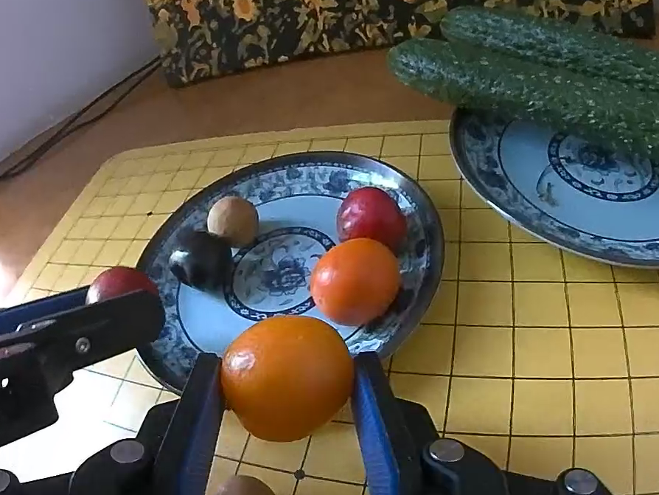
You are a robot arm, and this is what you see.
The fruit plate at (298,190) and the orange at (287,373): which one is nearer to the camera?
orange
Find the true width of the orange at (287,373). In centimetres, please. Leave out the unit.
3
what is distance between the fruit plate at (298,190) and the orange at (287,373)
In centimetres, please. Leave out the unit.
15
